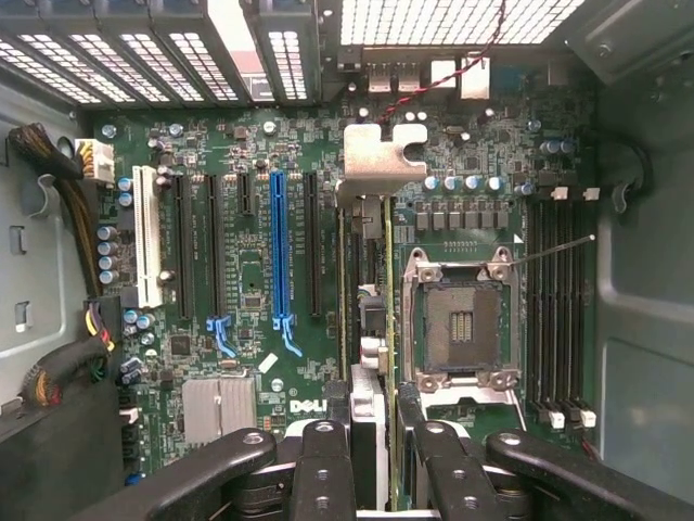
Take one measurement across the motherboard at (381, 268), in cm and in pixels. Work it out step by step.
Real span ≈ 31.6 cm
Edges: (104, 285), (591, 256)
Span in pixels = √((591 − 104)² + (285 − 256)²) = 488 px
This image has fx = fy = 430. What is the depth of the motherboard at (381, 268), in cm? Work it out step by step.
Depth = focal length × real span / span in pixels = 430 × 31.6 / 488 = 27.8 cm
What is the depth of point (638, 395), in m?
0.248
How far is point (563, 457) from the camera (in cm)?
9.4
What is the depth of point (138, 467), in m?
0.274
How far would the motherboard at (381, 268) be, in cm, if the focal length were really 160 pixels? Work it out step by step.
Depth = focal length × real span / span in pixels = 160 × 31.6 / 488 = 10.4 cm
